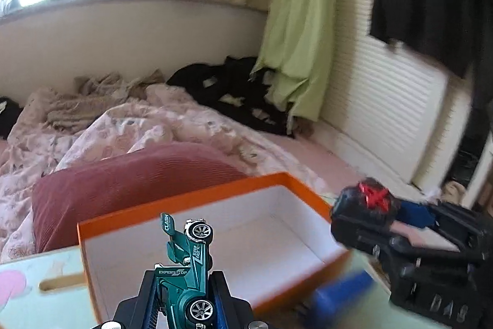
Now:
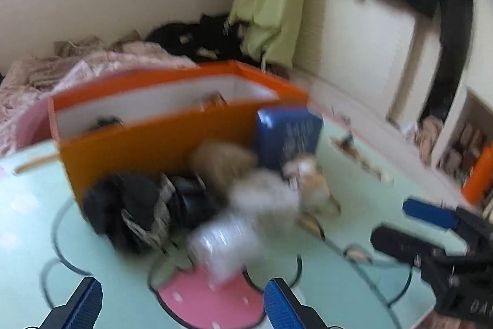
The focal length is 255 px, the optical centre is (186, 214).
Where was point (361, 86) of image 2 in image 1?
[387, 145]
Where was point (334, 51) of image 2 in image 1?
[362, 107]
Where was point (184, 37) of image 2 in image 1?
[209, 81]
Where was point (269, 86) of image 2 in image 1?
[319, 211]
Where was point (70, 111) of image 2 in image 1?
[100, 237]
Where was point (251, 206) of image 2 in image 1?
out of view
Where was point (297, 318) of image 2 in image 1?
on the gripper
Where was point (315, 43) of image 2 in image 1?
[342, 96]
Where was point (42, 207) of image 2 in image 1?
out of view
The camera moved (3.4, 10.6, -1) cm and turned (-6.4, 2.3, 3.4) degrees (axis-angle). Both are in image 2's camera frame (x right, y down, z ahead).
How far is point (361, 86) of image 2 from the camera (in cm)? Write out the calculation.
Same point in image 1: (387, 145)
Lens distortion: too large to triangulate
Depth by eye: about 66.5 cm
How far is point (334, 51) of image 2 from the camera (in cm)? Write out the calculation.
Same point in image 1: (362, 107)
Lens distortion: too large to triangulate
Depth by eye: about 69.3 cm
